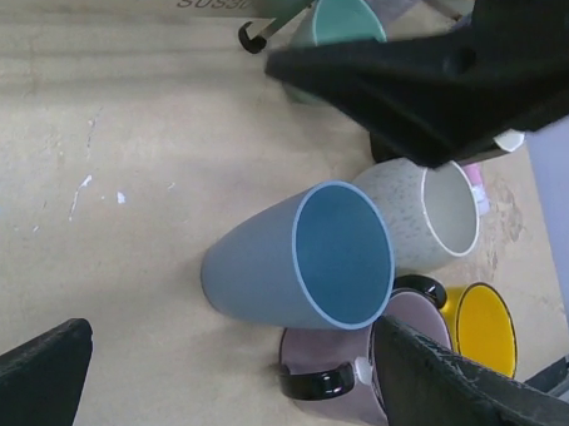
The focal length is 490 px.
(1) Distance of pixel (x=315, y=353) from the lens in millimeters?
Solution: 313
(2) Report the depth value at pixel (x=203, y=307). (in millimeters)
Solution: 311
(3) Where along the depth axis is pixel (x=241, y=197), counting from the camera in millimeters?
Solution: 354
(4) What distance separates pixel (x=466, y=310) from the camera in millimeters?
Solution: 394
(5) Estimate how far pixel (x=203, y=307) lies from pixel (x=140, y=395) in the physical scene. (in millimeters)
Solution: 67
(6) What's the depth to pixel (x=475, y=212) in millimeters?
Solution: 397
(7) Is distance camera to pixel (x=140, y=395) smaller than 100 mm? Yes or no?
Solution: No
